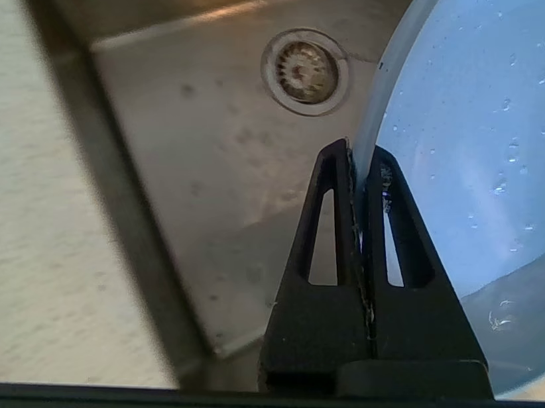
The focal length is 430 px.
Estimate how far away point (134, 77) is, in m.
0.517
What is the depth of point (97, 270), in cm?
26.3
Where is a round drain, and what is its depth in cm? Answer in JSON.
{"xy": [303, 65], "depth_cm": 57.8}
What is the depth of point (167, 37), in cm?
53.8
